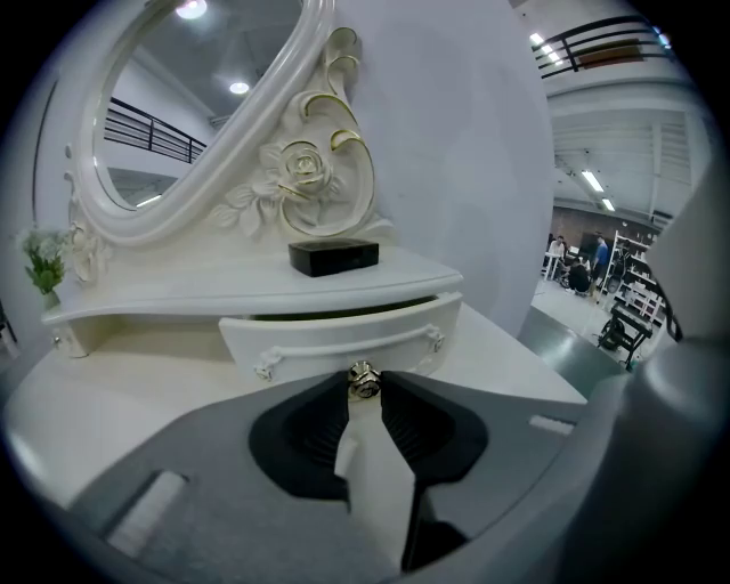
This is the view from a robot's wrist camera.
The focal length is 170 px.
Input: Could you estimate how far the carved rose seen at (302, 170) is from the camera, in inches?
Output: Estimated at 6.2 in.
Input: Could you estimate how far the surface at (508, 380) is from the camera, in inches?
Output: Estimated at 5.2 in.
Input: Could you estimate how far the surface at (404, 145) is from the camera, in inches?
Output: Estimated at 8.5 in.
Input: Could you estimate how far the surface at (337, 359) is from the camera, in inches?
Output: Estimated at 4.4 in.
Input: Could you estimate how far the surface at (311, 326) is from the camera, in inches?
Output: Estimated at 3.6 in.
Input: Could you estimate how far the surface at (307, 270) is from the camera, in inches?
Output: Estimated at 4.8 in.
